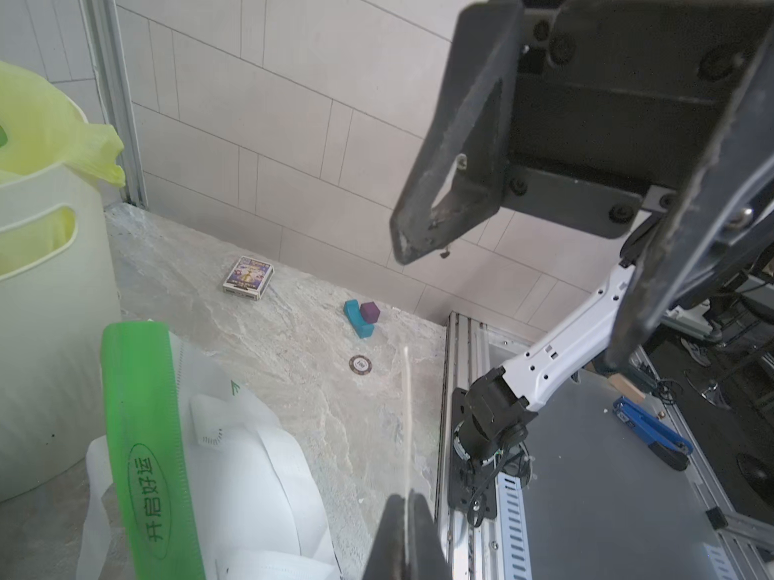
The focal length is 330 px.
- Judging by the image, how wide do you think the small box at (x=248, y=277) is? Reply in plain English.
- To grasp the small box at (x=248, y=277), the gripper must open about 0.071m.
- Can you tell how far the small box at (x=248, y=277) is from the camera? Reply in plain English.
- The camera is separated from the small box at (x=248, y=277) by 0.613m.
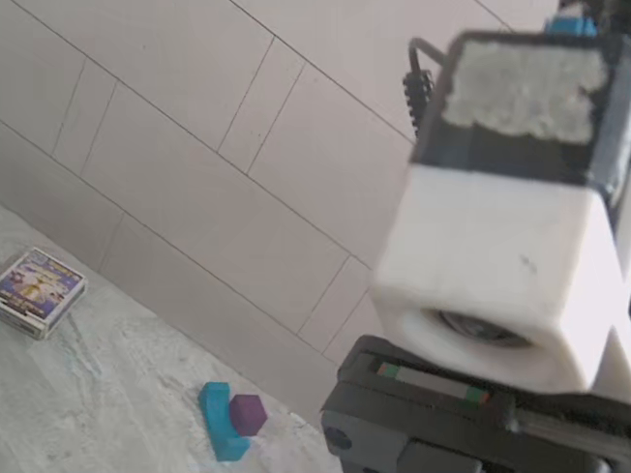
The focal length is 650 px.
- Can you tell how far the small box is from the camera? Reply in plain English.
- The camera is separated from the small box by 0.626m.
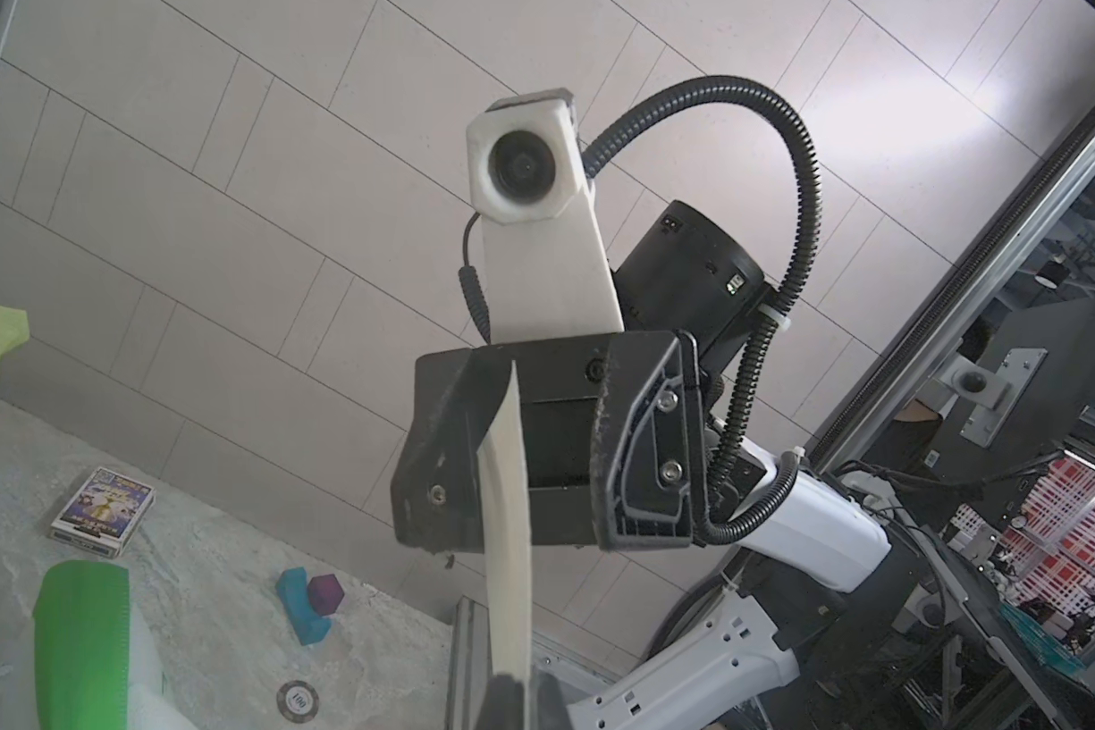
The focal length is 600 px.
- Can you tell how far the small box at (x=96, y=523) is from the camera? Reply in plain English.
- The camera is separated from the small box at (x=96, y=523) by 0.572m.
